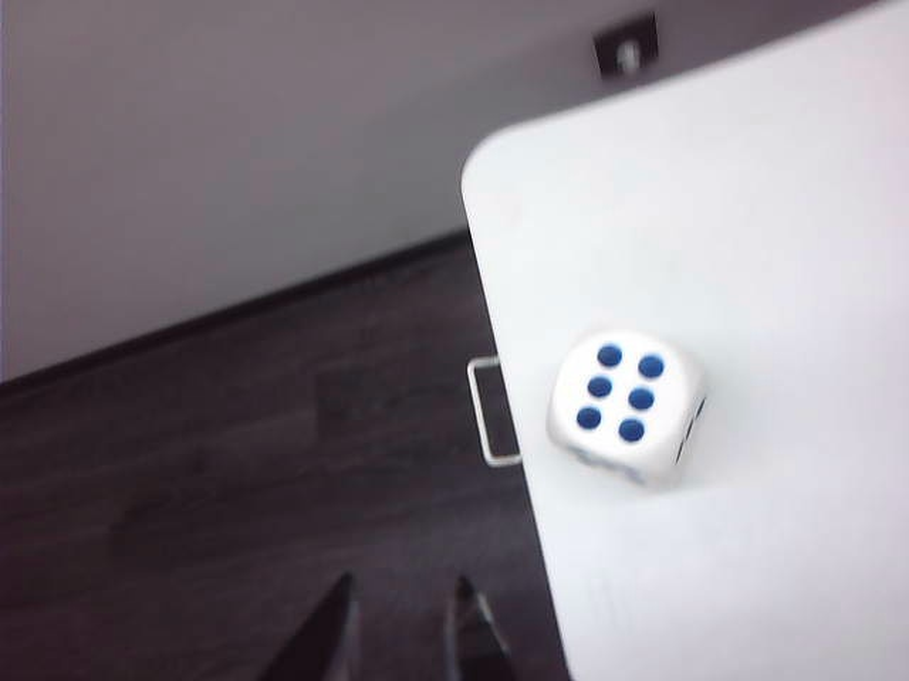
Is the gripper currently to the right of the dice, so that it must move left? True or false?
False.
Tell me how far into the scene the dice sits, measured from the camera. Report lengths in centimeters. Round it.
It's roughly 38 centimetres from the lens.
